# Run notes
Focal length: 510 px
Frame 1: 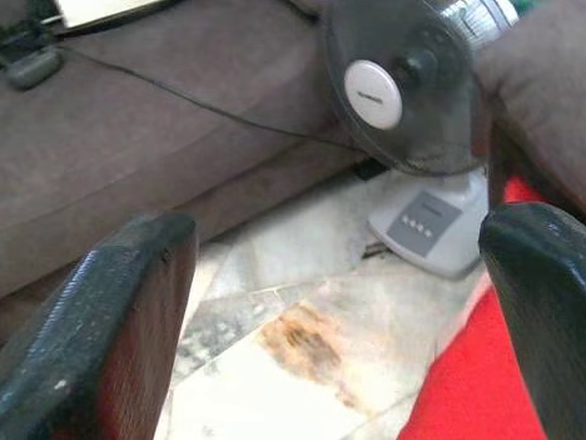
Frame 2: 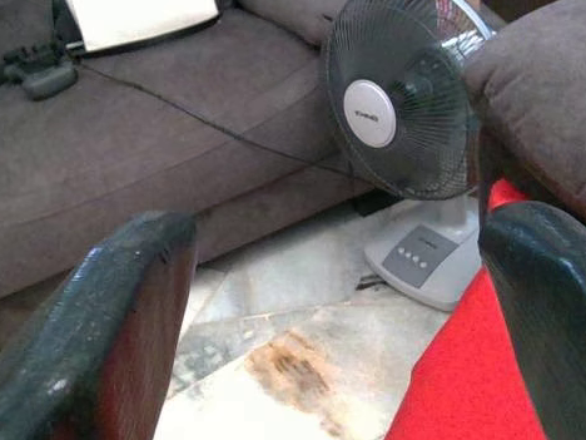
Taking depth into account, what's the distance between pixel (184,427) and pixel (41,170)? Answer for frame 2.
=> 46.5 centimeters.
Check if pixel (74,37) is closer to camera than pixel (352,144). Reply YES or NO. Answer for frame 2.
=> NO.
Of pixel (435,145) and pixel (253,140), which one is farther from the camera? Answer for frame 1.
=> Pixel (253,140).
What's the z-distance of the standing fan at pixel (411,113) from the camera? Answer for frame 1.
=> 65.7 centimeters.
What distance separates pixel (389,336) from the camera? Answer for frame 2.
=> 88.1 centimeters.
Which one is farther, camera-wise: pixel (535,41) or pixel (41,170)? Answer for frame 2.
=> Pixel (41,170).
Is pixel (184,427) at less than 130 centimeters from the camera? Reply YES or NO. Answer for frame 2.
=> YES.
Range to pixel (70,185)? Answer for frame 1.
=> 78.6 centimeters.
